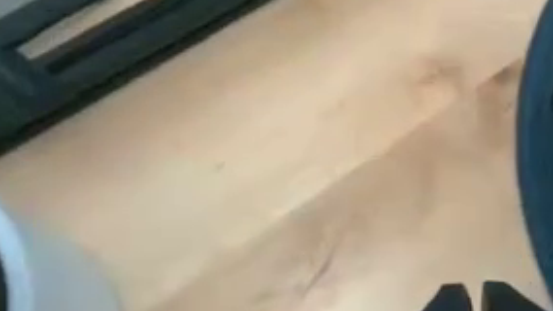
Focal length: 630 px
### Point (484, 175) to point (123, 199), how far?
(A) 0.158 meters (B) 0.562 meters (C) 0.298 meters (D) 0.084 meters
A

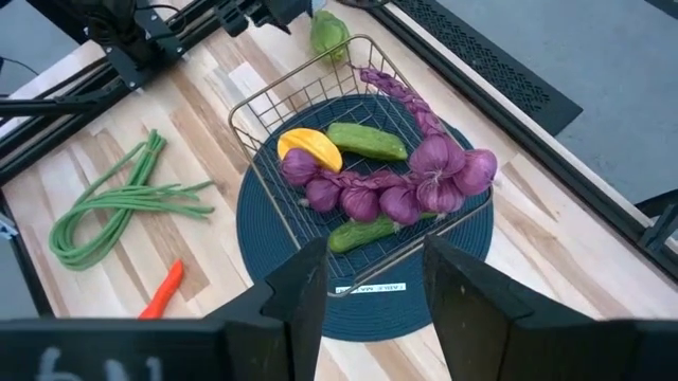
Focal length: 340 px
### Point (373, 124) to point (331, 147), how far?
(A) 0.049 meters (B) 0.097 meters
B

